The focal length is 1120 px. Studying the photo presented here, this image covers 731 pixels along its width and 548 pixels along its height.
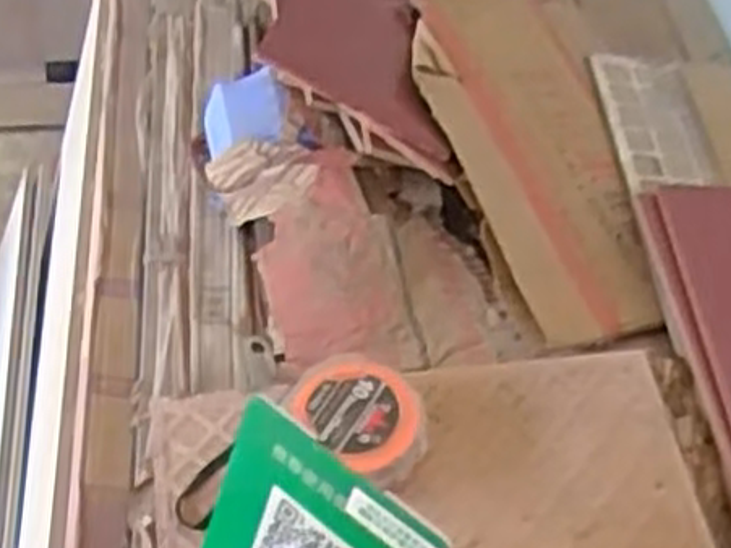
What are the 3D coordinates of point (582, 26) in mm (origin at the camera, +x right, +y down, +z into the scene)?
(164, -190, 920)

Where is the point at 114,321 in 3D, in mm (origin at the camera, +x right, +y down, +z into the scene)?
(-176, 33, 771)

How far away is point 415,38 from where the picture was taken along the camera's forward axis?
31.03 inches

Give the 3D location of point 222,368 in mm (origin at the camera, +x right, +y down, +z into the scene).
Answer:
(-93, 62, 722)

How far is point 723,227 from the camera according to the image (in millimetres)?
768

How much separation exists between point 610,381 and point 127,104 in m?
0.448

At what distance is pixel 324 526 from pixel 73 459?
0.232 m

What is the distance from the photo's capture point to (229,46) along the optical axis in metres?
0.967

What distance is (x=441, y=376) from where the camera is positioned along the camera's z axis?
711 millimetres

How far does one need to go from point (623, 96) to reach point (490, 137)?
0.153 m

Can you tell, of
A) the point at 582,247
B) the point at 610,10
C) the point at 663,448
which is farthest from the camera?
the point at 610,10

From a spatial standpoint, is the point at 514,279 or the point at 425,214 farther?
the point at 425,214

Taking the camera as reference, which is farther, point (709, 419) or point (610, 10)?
point (610, 10)

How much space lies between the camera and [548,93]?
2.784 ft

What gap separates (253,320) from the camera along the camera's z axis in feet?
2.472

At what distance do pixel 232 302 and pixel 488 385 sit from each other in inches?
7.18

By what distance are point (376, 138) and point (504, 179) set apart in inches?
3.48

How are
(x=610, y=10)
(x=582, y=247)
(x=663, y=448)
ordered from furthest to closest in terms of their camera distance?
(x=610, y=10) > (x=582, y=247) > (x=663, y=448)

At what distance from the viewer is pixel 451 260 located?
0.783m

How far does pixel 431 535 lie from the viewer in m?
0.480

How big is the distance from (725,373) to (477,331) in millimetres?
149

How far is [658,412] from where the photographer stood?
0.698 m
